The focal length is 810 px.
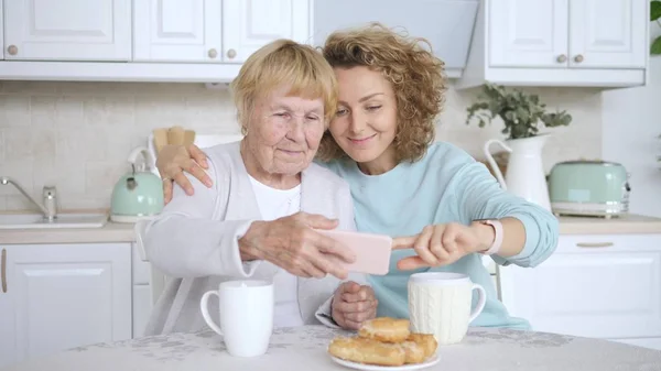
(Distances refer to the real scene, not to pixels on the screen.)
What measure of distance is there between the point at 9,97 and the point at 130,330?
1184 mm

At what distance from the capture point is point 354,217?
5.98 feet

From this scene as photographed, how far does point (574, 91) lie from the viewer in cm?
374

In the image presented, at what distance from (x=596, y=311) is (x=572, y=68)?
39.1 inches

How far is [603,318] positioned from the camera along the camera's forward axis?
3.16m

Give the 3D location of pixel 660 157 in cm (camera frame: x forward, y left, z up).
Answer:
(371, -151, 13)

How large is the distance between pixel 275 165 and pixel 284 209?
13 cm

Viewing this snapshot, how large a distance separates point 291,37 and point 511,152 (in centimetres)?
101

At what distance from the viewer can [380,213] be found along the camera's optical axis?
181 centimetres

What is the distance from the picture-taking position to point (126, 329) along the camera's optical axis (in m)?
2.87

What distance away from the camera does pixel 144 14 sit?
10.0 feet

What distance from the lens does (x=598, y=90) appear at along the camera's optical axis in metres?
3.74

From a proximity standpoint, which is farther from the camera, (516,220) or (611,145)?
(611,145)

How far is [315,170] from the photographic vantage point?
181cm

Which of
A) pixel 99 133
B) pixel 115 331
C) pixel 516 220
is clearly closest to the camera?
pixel 516 220

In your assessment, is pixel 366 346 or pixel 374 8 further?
pixel 374 8

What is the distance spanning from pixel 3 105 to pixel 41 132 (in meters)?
0.19

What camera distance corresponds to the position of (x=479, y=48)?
3.31 metres

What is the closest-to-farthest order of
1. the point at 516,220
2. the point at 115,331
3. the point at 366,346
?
the point at 366,346
the point at 516,220
the point at 115,331

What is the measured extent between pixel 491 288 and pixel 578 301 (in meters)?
1.52

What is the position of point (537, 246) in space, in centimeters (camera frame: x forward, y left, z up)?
(147, -38, -11)

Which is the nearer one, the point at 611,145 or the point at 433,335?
the point at 433,335

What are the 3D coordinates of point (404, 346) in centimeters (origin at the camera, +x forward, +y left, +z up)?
(116, -11, -23)
